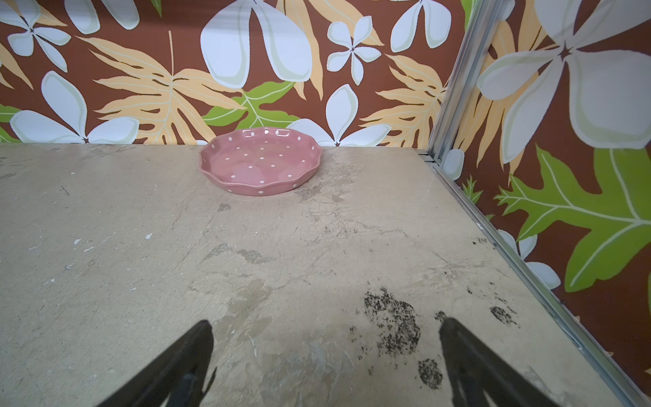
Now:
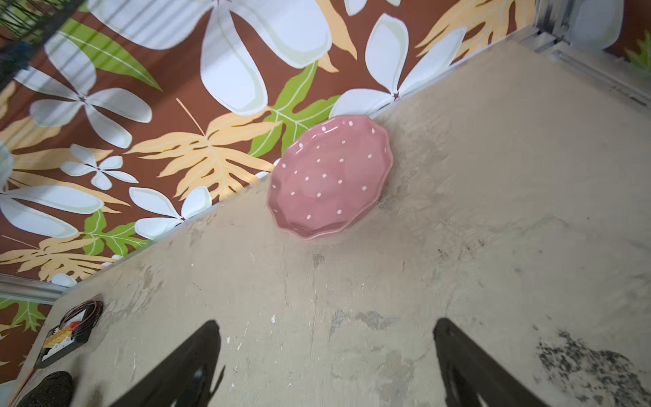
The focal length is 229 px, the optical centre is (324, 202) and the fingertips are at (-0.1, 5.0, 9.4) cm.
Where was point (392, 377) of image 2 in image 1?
[248, 296]
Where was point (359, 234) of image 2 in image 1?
[270, 202]
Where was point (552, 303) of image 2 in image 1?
[383, 271]
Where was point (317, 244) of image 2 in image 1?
[230, 197]
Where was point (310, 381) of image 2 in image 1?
[161, 289]
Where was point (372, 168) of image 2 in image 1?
[302, 167]
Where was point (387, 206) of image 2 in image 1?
[301, 193]
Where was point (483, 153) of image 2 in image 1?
[376, 188]
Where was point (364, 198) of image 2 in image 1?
[287, 181]
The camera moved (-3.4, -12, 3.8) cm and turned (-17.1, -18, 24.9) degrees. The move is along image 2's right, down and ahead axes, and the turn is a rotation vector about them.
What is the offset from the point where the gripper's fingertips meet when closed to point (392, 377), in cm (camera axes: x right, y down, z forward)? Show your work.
Match in image 1: (248, 296)
Lens distortion: small
Corrected for the turn = (248, 296) rotated by (17.1, 18, -24.9) degrees = (351, 229)
Parallax in y = 229 - 377 = -148 px
Pixels from centre = 229 - 202 = 27 px
Depth = (focal length × move down - pixels from centre × move ahead) / parallax = (229 × (-12) - 27 × 3.8) / (-148) = (-2748 - 102.6) / (-148) = -2850.6 / (-148) = 19.3 cm
Right of the camera ≈ 5.7 cm
Down from the camera ≈ 13.8 cm
From the fingertips = (right, down, depth) - fingertips = (5.7, 13.8, 19.3) - (-0.1, 5.0, 9.4) = (5.8, 8.8, 9.9) cm
Would closing now pinch that exact spot? no
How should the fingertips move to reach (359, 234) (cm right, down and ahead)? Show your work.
Match in image 1: (270, 202)
Lens distortion: small
Corrected for the turn = (270, 202) rotated by (17.1, 18, -24.9) degrees = (331, 142)
Parallax in y = 142 - 234 = -92 px
Pixels from centre = 142 - 202 = -60 px
Depth = (focal length × move down - pixels from centre × move ahead) / parallax = (229 × (-12) - (-60) × 3.8) / (-92) = (-2748 - (-228)) / (-92) = -2520 / (-92) = 27.4 cm
Right of the camera ≈ 4.2 cm
Down from the camera ≈ 3.6 cm
From the fingertips = (right, down, depth) - fingertips = (4.2, 3.6, 27.4) - (-0.1, 5.0, 9.4) = (4.3, -1.4, 18.0) cm
Would closing now pinch that exact spot? no
